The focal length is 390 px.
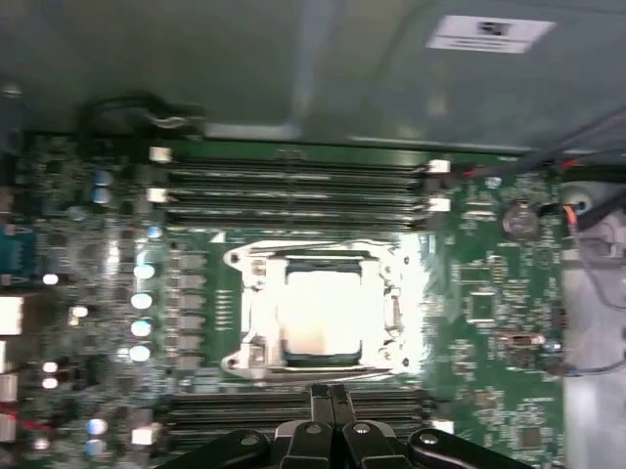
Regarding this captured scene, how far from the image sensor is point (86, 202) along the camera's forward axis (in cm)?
20.0

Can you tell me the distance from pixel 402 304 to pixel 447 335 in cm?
3.2

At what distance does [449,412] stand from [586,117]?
0.513 feet

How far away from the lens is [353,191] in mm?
214

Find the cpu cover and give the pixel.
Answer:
[245,333]

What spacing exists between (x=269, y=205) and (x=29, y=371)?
5.71 inches

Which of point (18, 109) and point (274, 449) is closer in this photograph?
point (274, 449)

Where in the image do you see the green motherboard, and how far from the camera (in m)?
(489, 313), 0.220 m

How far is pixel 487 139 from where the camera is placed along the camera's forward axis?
0.674 ft

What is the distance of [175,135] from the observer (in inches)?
7.98

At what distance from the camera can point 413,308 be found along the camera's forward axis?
0.705ft

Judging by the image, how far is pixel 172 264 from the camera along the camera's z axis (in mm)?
203

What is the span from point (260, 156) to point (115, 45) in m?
0.093

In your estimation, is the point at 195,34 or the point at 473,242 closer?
the point at 195,34

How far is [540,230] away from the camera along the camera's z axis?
226 millimetres

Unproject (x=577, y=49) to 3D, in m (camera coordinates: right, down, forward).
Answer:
(0.082, -0.059, 0.118)

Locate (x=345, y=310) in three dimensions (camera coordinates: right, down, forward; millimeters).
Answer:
(17, 37, 203)

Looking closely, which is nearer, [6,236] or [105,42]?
[105,42]

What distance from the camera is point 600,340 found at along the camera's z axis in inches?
9.53
